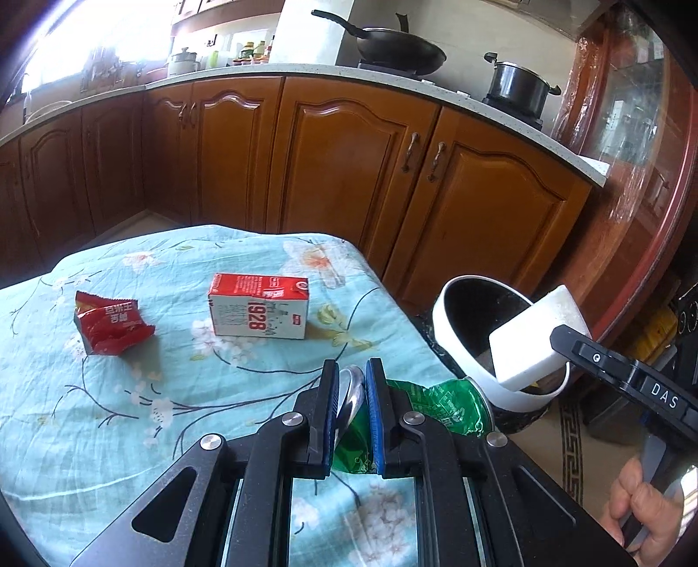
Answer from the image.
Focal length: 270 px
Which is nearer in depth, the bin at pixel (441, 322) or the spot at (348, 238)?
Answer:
The bin at pixel (441, 322)
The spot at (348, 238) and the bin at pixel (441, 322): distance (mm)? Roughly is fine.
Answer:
627 mm
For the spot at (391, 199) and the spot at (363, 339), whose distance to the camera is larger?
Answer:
The spot at (391, 199)
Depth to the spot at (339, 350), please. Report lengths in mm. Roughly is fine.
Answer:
268 mm
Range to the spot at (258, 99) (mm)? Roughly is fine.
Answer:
689 mm
